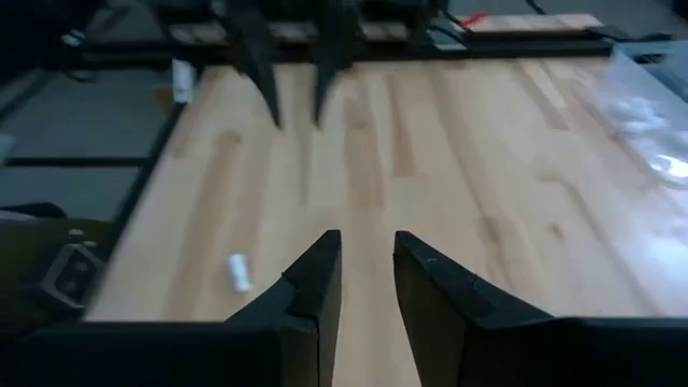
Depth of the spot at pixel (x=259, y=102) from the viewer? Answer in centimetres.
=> 52.5
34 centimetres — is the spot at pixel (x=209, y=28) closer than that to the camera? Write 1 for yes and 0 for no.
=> 1
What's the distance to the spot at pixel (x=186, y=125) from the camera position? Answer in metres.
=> 0.490
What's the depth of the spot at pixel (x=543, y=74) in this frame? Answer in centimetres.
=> 56.6
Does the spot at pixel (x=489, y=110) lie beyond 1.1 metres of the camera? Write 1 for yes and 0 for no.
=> 0
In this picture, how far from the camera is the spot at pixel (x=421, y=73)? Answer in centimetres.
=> 57.4
